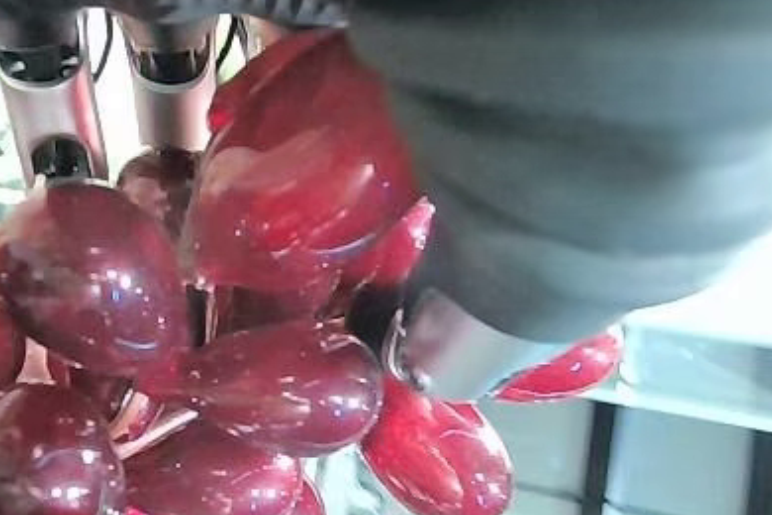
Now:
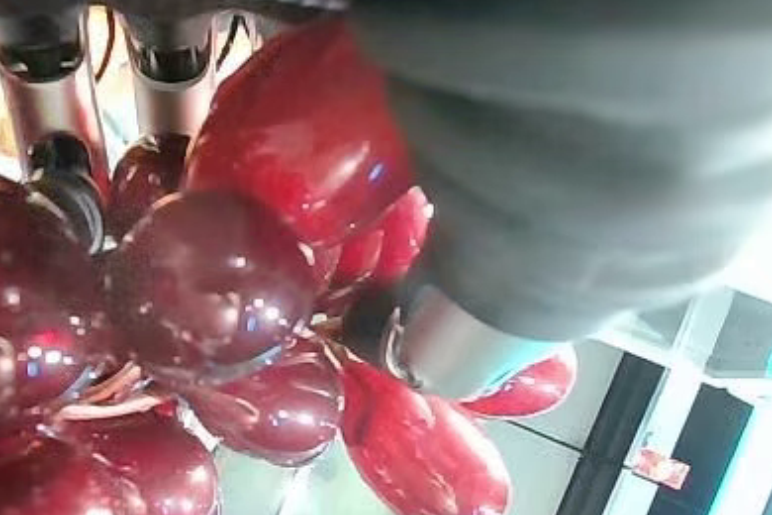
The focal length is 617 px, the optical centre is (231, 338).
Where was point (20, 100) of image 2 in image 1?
on the gripper
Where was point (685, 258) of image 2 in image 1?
on the gripper
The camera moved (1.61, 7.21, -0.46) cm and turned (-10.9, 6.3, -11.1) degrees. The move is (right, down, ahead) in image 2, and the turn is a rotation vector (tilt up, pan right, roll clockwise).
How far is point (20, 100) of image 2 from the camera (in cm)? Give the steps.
Match in image 1: it moves with the camera, so can't triangulate
Depth ≈ 11.7 cm
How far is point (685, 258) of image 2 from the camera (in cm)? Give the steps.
Match in image 1: it moves with the camera, so can't triangulate
Depth ≈ 6.2 cm
